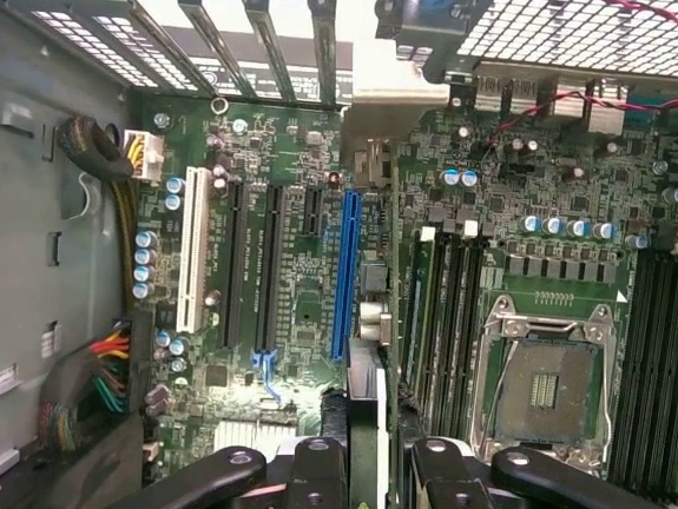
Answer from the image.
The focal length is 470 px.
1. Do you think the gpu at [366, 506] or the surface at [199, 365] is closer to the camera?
gpu at [366, 506]
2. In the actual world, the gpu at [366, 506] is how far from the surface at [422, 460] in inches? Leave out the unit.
1.3
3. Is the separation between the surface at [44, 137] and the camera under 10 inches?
yes
